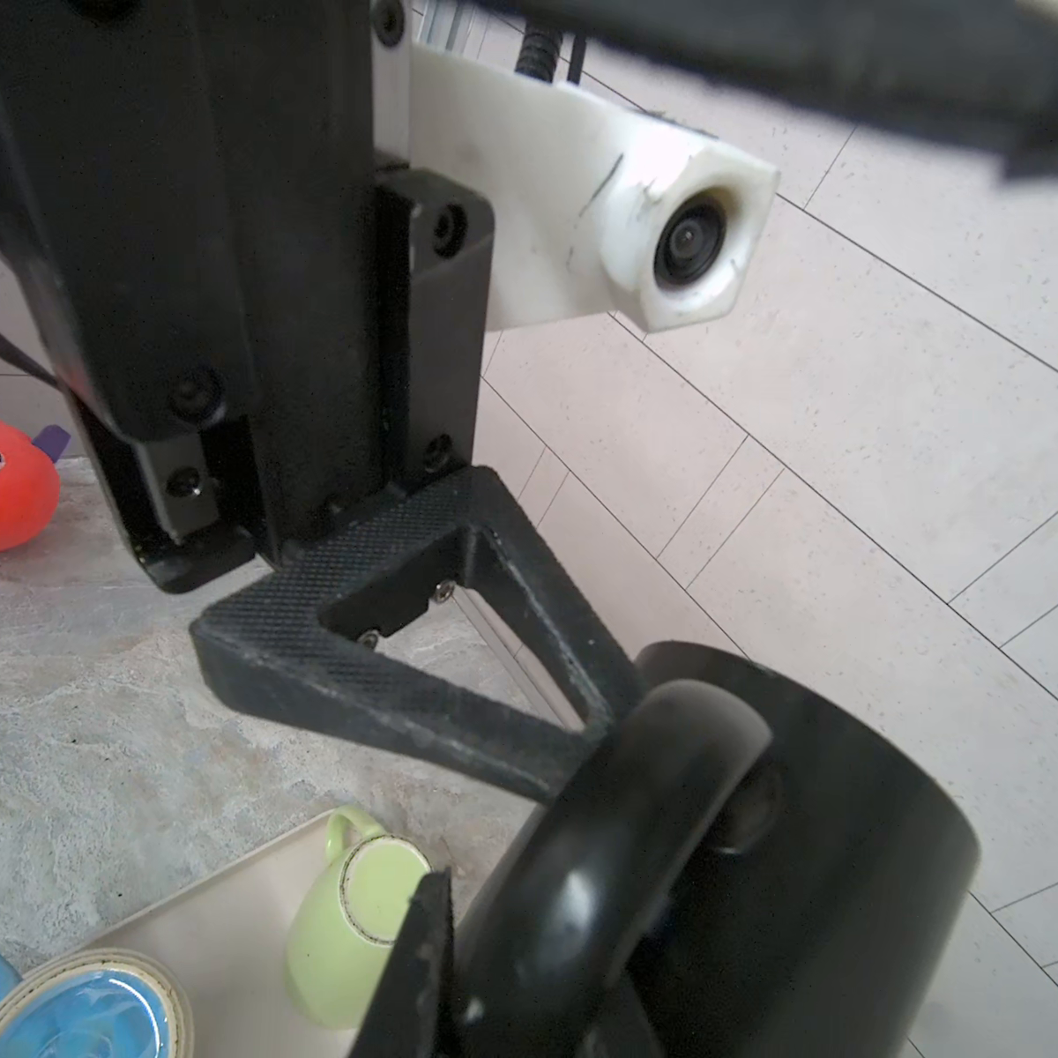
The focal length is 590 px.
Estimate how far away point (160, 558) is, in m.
0.10
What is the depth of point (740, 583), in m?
0.49
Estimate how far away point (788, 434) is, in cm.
44.6
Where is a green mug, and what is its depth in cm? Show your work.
Position in the image: (350, 916)
Endpoints: (303, 1013), (386, 829)
Span in pixels = sqrt((386 - 303)^2 + (1013 - 829)^2) = 202 px
Actual span: about 12.1 cm
Depth = focal length * actual span / span in pixels = 590 * 12.1 / 202 = 35.3 cm
